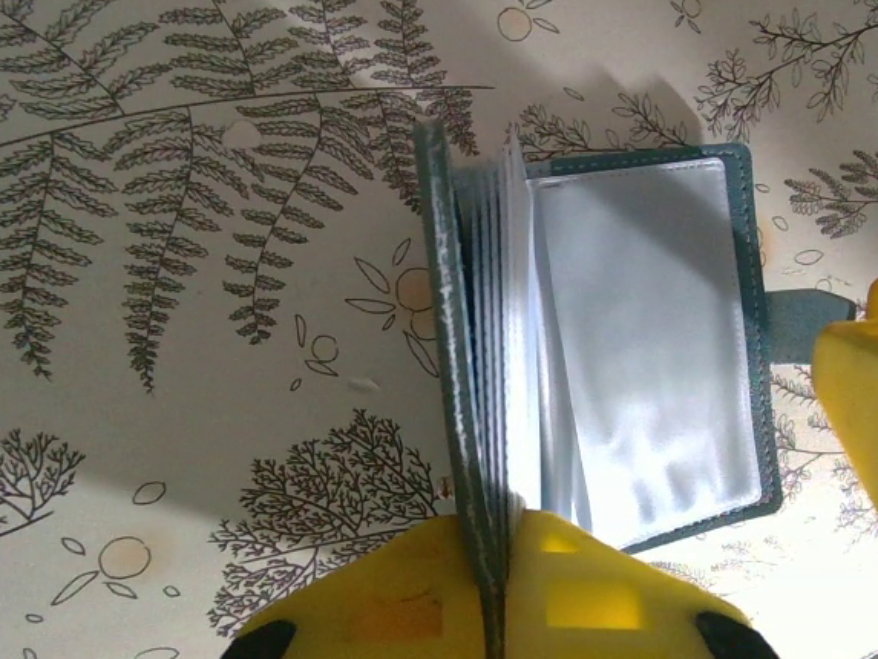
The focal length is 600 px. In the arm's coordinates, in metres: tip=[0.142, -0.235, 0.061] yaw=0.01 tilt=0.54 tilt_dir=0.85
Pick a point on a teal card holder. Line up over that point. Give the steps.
Teal card holder: pixel (662, 345)
Where the gripper would land: (414, 468)
Error right in the image ≈ 0.064 m
Error up in the image ≈ 0.025 m
Image right, in the arm's axes = (cos(yaw), sin(yaw)) = (cos(0.01), sin(0.01)) = (1.000, 0.010)
Image up, in the arm's axes = (-sin(yaw), cos(yaw)) = (-0.010, 1.000)
Move = error right × image right + error up × image up = 0.064 × (1.000, 0.010) + 0.025 × (-0.010, 1.000) = (0.064, 0.026) m
Target = tip + move = (0.142, -0.235) + (0.064, 0.026) = (0.206, -0.209) m
Distance to move = √(0.064² + 0.026²) = 0.069 m
Lined up before the move (within 0.02 m)? 0.069 ≥ 0.02, so no
